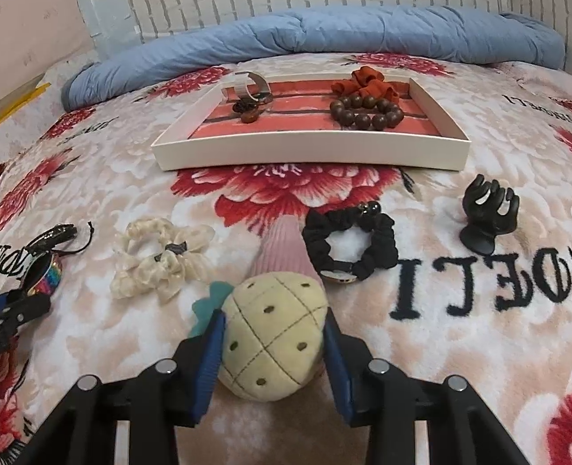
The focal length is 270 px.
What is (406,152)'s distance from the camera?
0.754 feet

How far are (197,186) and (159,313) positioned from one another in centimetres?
13.9

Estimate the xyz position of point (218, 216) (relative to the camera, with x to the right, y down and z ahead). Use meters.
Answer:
(-0.056, -0.013, 0.223)

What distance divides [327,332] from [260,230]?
0.117m

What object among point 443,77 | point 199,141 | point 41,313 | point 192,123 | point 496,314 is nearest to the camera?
point 496,314

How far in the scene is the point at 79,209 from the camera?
0.890ft

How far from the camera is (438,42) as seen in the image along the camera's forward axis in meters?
0.578

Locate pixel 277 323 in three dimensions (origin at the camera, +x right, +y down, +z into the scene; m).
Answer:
(-0.003, 0.035, 0.101)

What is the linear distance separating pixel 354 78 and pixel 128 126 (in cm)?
43.0

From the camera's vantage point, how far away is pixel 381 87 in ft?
1.111

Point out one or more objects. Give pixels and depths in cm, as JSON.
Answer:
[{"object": "cream quilted plush pineapple clip", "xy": [270, 343], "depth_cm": 9.8}, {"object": "floral fleece bed blanket", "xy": [469, 351], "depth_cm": 11.6}, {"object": "white red-lined tray", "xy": [309, 156], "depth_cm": 25.2}]

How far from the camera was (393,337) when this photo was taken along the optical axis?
132 millimetres

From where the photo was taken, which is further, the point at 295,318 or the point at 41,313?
the point at 41,313

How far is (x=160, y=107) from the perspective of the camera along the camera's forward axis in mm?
498

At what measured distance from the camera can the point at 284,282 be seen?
110mm

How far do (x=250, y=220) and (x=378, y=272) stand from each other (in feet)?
0.341

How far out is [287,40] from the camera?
672 mm

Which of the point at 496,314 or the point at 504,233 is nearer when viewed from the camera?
the point at 496,314
